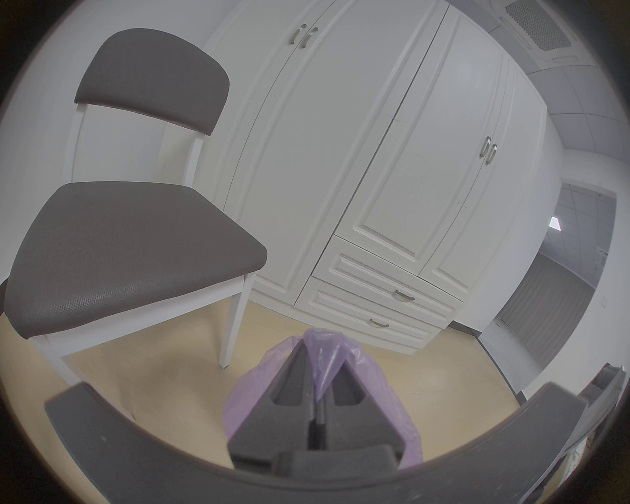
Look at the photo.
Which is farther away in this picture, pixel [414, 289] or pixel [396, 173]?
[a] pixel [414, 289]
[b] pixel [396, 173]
[a] pixel [414, 289]
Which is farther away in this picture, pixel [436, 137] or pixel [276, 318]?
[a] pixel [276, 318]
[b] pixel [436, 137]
[a] pixel [276, 318]
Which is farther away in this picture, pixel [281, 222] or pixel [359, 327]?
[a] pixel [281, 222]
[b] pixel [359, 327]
[b] pixel [359, 327]
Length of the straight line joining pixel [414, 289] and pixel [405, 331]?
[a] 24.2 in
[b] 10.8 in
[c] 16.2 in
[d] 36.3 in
[b] 10.8 in
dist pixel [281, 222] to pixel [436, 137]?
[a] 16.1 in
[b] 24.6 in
[b] 24.6 in
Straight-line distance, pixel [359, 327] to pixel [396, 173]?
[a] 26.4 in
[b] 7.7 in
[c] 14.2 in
[a] 26.4 in
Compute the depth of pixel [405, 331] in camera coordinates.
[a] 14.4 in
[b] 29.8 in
[b] 29.8 in
